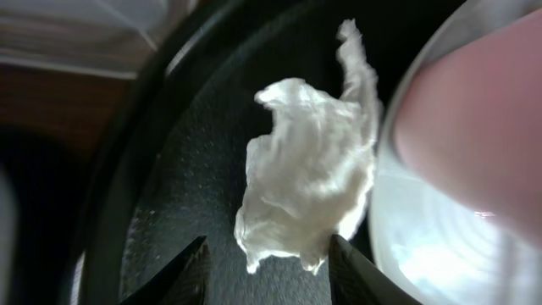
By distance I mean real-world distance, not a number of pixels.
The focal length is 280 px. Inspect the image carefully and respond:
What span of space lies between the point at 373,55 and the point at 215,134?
7.7 centimetres

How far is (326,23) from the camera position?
0.115 m

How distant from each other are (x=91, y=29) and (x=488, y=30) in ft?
0.537

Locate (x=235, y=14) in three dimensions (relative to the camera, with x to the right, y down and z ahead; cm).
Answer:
(-1.3, -5.0, 9.8)

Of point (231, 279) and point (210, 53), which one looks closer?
point (210, 53)

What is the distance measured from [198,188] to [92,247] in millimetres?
44

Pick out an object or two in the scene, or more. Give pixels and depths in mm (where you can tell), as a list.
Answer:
- crumpled white napkin (309, 169): 100 mm
- round black tray (195, 169): 117 mm
- grey plate (423, 246): 133 mm
- pink cup (474, 101)

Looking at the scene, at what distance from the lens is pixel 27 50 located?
10.0cm

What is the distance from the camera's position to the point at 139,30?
0.101 meters

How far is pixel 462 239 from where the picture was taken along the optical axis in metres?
0.135

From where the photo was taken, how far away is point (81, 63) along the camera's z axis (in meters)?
0.104

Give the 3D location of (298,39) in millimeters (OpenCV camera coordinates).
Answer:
(11, -47, 114)

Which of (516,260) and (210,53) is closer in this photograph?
(210,53)

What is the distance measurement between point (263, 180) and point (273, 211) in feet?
0.039

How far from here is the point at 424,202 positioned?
0.130 meters

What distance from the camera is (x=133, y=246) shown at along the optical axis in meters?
0.117

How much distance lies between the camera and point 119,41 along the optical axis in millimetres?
101
